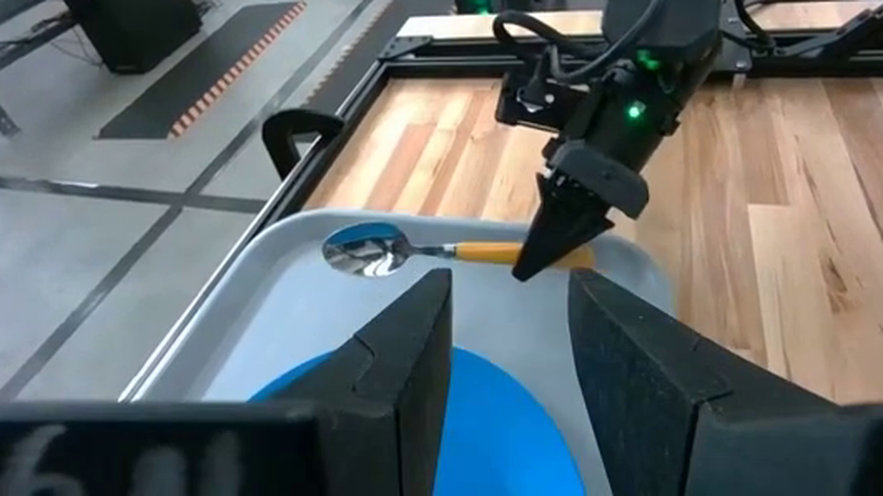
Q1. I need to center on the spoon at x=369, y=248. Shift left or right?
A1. Left

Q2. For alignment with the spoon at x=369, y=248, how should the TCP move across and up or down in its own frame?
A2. Left: 10 centimeters, then down: 15 centimeters

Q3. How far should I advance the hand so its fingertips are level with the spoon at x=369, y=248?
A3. 34 centimeters

